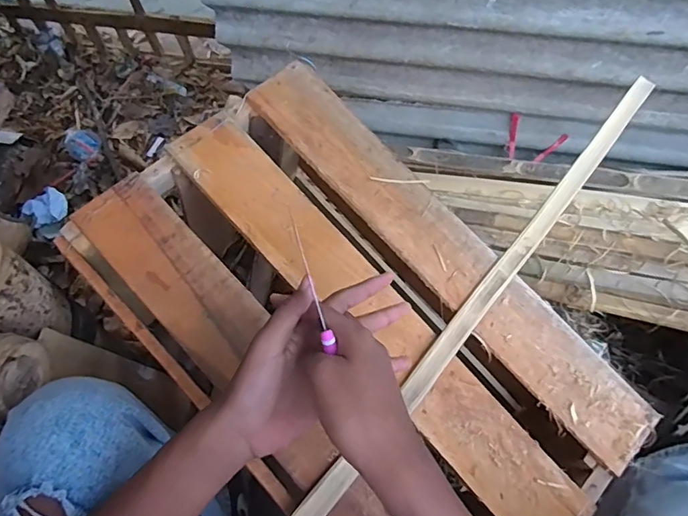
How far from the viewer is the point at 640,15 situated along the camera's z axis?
2.461 feet

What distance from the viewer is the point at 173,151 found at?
1.784 feet

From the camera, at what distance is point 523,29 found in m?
0.792

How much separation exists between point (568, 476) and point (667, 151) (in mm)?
643

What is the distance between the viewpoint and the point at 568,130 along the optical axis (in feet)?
3.033

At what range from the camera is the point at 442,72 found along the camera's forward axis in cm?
88.7

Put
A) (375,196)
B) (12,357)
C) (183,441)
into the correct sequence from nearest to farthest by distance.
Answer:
(183,441) → (12,357) → (375,196)

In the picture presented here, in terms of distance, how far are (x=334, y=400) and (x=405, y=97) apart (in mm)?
748

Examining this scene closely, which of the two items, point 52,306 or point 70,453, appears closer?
point 70,453

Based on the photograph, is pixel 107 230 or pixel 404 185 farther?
pixel 404 185

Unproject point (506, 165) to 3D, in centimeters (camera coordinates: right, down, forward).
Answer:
(27.6, -15.8, 88.1)

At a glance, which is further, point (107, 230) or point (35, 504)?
point (107, 230)

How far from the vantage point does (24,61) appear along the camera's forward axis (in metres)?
1.191

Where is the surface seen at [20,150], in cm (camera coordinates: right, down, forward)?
(-74.3, -24.8, 109.1)

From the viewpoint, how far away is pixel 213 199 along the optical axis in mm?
537

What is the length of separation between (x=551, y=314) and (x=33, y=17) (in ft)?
4.460

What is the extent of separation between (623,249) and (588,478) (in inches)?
14.12

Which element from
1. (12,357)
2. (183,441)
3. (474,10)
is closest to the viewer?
(183,441)

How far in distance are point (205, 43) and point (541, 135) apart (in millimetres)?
975

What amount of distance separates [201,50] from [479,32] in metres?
0.901

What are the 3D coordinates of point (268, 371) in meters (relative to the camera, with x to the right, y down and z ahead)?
(-0.053, 0.079, 0.344)

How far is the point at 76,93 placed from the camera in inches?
46.92

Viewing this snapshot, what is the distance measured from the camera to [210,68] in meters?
1.252
